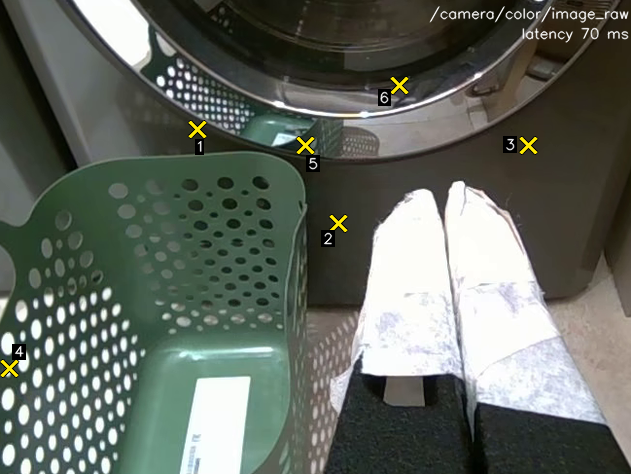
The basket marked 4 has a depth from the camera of 24 inches.
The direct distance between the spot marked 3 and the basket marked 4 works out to 22 inches.
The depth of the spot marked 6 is 25 inches.
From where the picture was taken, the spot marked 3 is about 27 inches away.
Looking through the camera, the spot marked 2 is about 31 inches away.
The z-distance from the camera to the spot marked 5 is 27 inches.
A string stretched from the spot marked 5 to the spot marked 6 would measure 5 inches.
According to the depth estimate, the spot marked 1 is 28 inches from the camera.
